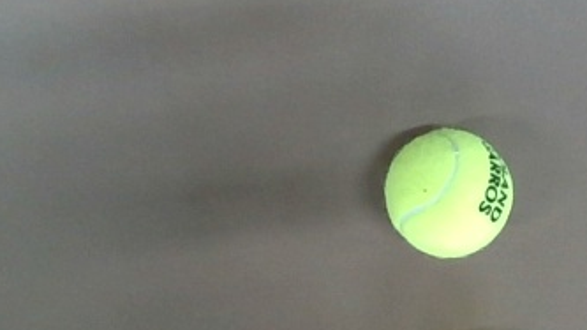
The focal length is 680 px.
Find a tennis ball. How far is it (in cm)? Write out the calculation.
Location: (448, 187)
Edges: (402, 147), (492, 237)
Apparent size = √((492 - 402)² + (237 - 147)²) = 127 px
Real size ≈ 6.4 cm
Distance = focal length · real size / apparent size = 680 · 6.4 / 127 = 34.3 cm
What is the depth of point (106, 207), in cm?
40.3
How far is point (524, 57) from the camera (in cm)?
38.1
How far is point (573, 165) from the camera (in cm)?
39.4
